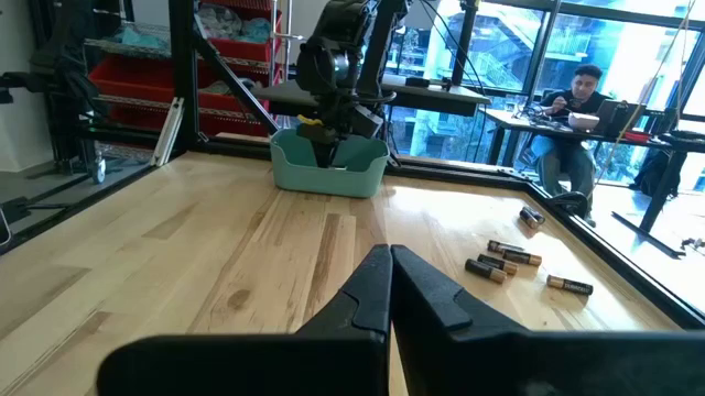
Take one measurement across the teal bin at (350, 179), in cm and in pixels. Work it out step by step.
Actual size ~ 18.3 cm
Opposite edges: (272, 157), (384, 169)
Apparent size = sqrt((384 - 272)**2 + (169 - 157)**2) = 113 px
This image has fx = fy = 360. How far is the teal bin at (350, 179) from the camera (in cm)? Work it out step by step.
Depth = focal length * actual size / apparent size = 360 * 18.3 / 113 = 58.3 cm
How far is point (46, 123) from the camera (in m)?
2.579
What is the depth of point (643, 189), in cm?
345.1
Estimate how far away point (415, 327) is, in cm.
7.5
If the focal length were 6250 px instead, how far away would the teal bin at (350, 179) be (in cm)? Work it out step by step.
Depth = focal length * actual size / apparent size = 6250 * 18.3 / 113 = 1012.2 cm
